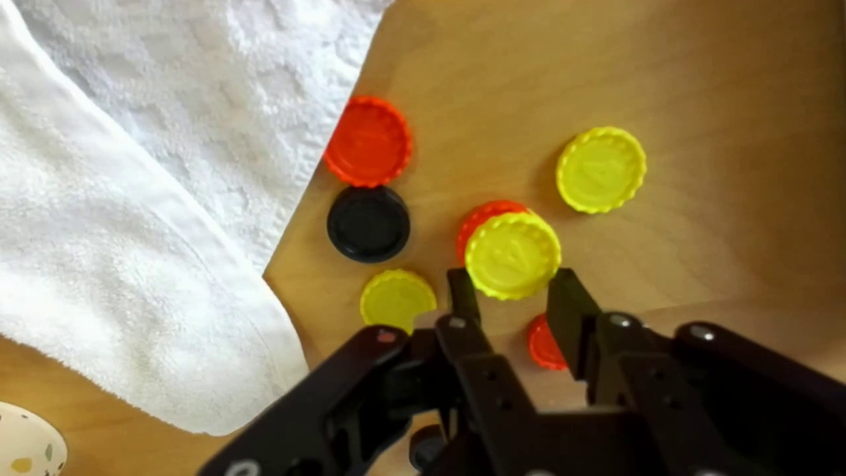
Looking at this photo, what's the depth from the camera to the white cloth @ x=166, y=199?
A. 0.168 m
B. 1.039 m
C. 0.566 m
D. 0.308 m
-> A.
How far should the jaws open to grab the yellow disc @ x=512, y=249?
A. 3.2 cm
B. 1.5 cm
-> A.
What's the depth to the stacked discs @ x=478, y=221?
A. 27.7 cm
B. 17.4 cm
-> B.
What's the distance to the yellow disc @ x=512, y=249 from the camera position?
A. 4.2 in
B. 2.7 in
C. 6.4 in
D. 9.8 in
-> C.
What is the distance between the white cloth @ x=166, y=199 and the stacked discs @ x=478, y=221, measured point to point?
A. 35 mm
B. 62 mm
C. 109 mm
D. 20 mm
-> C.
